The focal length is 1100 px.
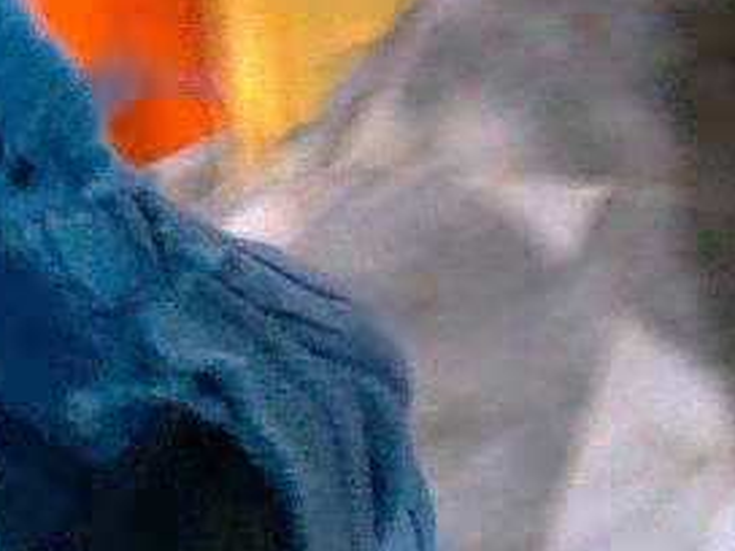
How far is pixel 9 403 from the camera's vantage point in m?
0.083

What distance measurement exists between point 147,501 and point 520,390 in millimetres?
838

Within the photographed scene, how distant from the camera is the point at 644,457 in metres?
0.852

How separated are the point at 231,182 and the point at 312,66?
15.7 centimetres

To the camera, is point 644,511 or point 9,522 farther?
point 644,511

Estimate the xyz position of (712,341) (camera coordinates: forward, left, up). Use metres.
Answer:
(0.897, -0.292, -0.056)

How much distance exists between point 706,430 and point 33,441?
33.00 inches

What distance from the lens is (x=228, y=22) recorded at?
79.6 cm

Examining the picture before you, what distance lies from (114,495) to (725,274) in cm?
92.5

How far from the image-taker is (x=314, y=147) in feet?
3.403

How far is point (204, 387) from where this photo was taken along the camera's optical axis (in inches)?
2.80

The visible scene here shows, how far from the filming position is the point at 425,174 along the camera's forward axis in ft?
3.321

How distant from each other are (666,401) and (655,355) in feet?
0.139

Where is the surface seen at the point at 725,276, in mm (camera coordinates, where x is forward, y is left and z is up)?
(929, -315, 0)

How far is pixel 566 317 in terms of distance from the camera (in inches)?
36.19

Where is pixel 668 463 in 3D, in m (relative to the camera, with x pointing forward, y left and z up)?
(0.848, -0.241, -0.150)

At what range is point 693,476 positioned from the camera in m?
0.842

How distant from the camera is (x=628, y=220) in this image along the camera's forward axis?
0.969m
